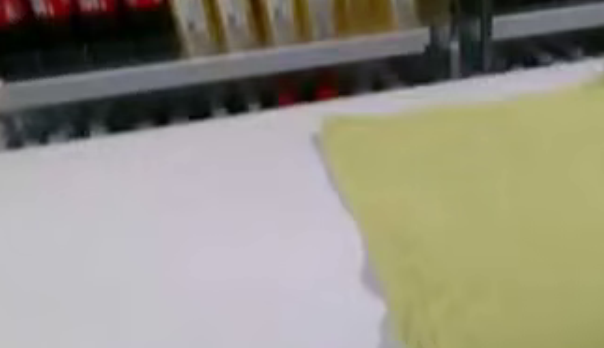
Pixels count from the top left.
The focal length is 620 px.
the spot at pixel (25, 103) or the spot at pixel (83, 109) farther away: The spot at pixel (83, 109).
the spot at pixel (212, 38) or the spot at pixel (432, 111) farther away: The spot at pixel (212, 38).
the spot at pixel (206, 204) or the spot at pixel (268, 146) farther away: The spot at pixel (268, 146).
direct distance the spot at pixel (393, 130)–the spot at pixel (206, 204): 7 in.
true distance the spot at pixel (268, 146) to the spot at pixel (83, 109): 34 in.
the spot at pixel (393, 130) depth (from camera): 21 in.
